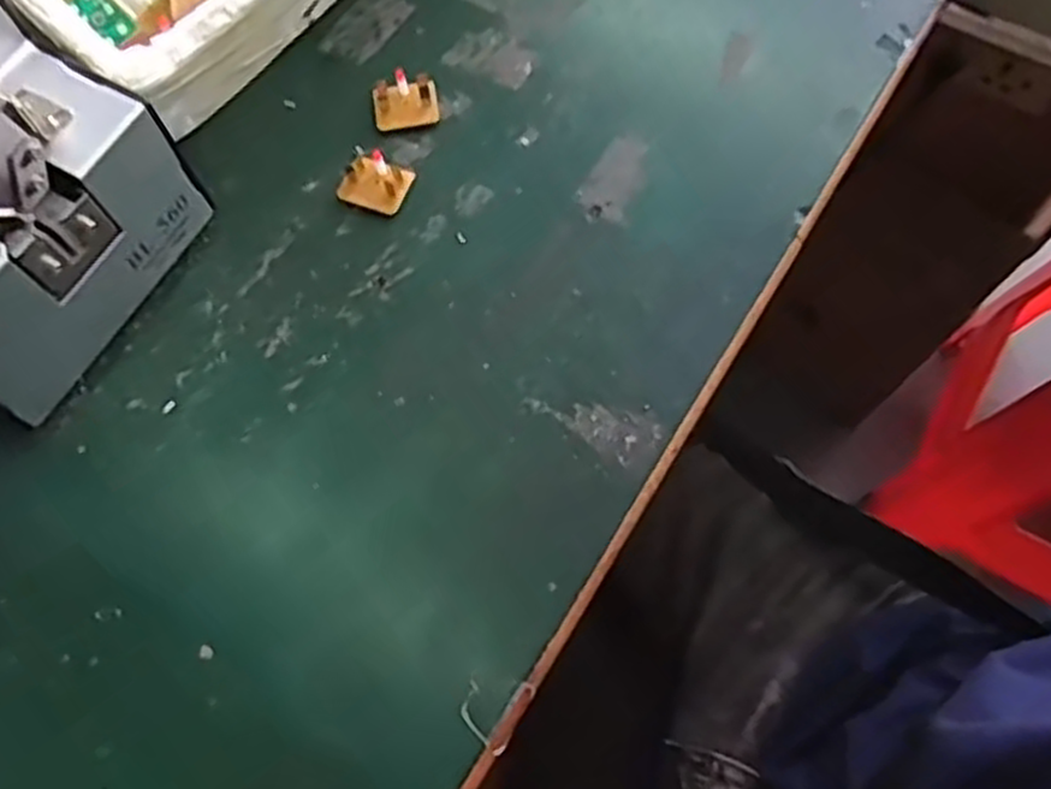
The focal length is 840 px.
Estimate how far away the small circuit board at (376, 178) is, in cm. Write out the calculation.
Endpoints: (346, 168), (405, 199)
True size ≈ 3.1 cm
Size in the image = √((405 − 346)² + (199 − 168)²) = 67 px
Distance = focal length × true size ÷ size in the image = 840 × 3.1 ÷ 67 = 38.9 cm
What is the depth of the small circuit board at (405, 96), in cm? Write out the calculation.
Endpoints: (371, 99), (438, 99)
True size ≈ 3.2 cm
Size in the image = 438 − 371 = 67 px
Distance = focal length × true size ÷ size in the image = 840 × 3.2 ÷ 67 = 40.1 cm
